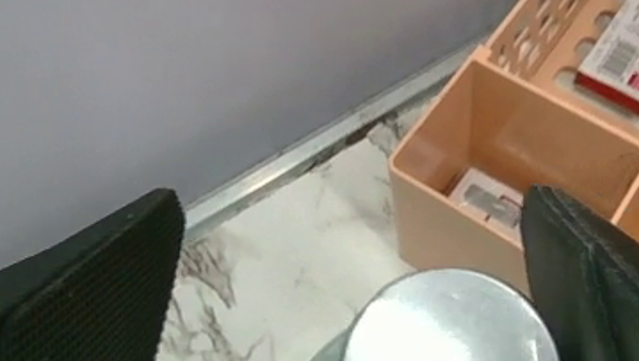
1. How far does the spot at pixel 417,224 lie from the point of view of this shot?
Approx. 32.2 cm.
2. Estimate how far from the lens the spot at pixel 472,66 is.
Approx. 31.5 cm.
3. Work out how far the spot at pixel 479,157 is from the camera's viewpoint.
Approx. 36.7 cm.
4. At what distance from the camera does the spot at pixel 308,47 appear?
Approx. 39.3 cm.
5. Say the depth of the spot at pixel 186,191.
Approx. 42.5 cm.
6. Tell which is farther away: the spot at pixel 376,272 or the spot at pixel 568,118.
The spot at pixel 376,272.
